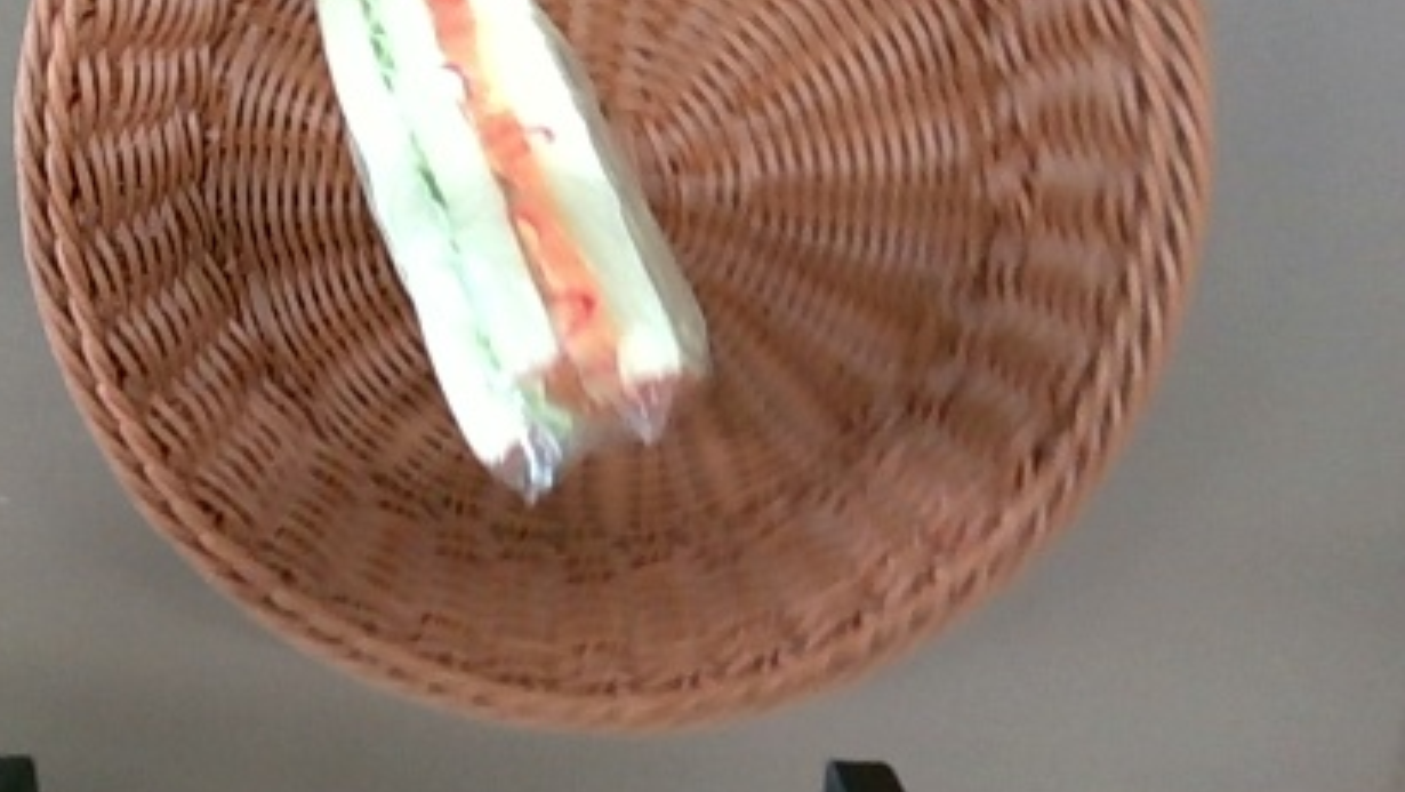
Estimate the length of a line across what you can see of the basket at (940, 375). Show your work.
Physical size ≈ 28.7 cm
Edge pixels: (15, 133), (1207, 133)
Size in pixels = 1207 - 15 = 1192 px
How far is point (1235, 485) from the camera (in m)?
0.40
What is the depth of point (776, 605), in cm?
37.2
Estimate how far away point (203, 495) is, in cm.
35.7
